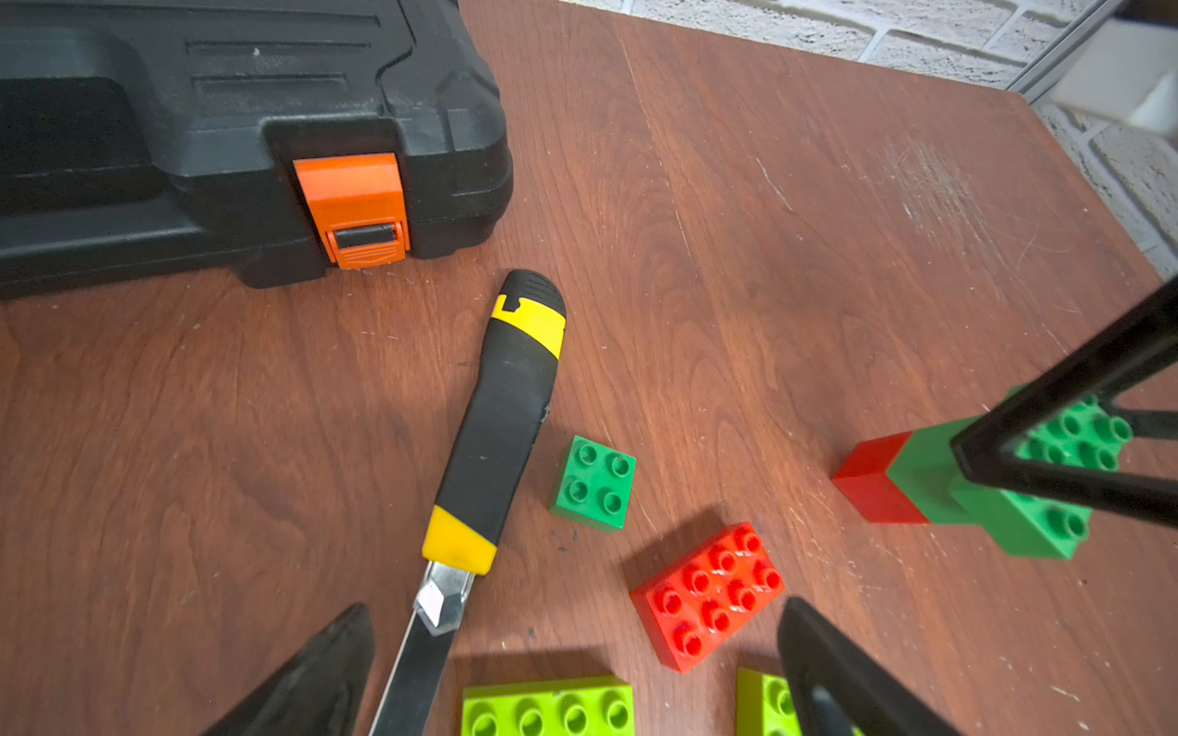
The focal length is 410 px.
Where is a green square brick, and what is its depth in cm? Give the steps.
Position in the image: (591, 497)
Opposite edges: (561, 474), (629, 495)
Span in pixels = √((629 - 561)² + (495 - 474)²) = 71 px
Physical span ≈ 3.2 cm
Distance from the camera = focal length × physical span / span in pixels = 410 × 3.2 / 71 = 18.5 cm
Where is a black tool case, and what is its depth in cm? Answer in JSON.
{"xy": [165, 105], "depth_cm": 13.4}
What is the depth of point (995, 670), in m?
0.22
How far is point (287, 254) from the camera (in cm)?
17.4
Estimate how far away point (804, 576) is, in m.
0.21
